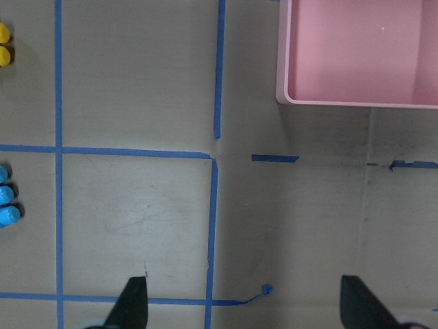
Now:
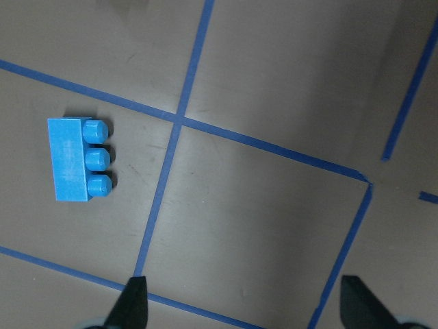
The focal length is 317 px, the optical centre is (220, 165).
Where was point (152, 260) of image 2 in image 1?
[68, 267]
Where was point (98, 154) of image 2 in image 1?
[0, 191]
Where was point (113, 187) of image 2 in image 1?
[21, 215]
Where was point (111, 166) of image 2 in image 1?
[17, 199]
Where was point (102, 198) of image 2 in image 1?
[13, 225]
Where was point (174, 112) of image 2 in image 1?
[54, 145]
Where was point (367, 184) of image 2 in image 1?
[211, 160]
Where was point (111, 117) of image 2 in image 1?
[8, 161]
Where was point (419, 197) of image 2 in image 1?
[252, 159]
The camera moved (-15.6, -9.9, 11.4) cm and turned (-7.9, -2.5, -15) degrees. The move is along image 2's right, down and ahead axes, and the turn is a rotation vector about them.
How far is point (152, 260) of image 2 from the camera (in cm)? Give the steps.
Match in image 1: (68, 267)
Lens distortion: small
Corrected for the turn = (68, 267) rotated by (7.9, 2.5, 15) degrees = (74, 181)
Shift in y = 181 - 260 = -79 px
Pixels from centre = 181 - 165 = 16 px
Depth = (focal length * move down - pixels from centre * move ahead) / shift = (317 * (-9.9) - 16 * 11.4) / (-79) = (-3138.3 - 182.4) / (-79) = -3320.7 / (-79) = 42.0 cm
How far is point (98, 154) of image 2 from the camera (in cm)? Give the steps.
Match in image 1: (0, 191)
Lens distortion: small
Corrected for the turn = (0, 191) rotated by (7.9, 2.5, 15) degrees = (24, 93)
Shift in x = 24 - 98 = -74 px
Pixels from centre = 24 - 220 = -196 px
Depth = (focal length * move right - pixels from centre * move ahead) / shift = (317 * (-15.6) - (-196) * 11.4) / (-74) = (-4945.2 - (-2234.4)) / (-74) = -2710.8 / (-74) = 36.6 cm
